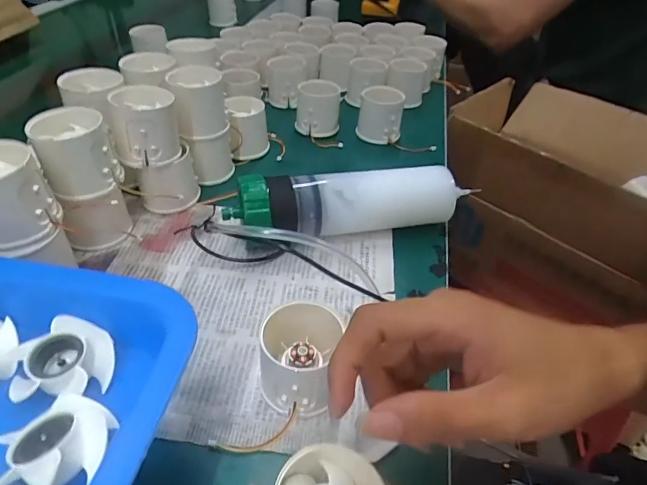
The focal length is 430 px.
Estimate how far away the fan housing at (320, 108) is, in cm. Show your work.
Opposite edges: (317, 79), (317, 138)
Real size: about 7.3 cm
Size in the image = 138 - 79 = 59 px
Distance from the camera = focal length * real size / size in the image = 430 * 7.3 / 59 = 53.2 cm
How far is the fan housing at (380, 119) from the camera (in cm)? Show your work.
Opposite edges: (380, 85), (380, 145)
Real size: about 7.3 cm
Size in the image = 145 - 85 = 60 px
Distance from the camera = focal length * real size / size in the image = 430 * 7.3 / 60 = 52.3 cm
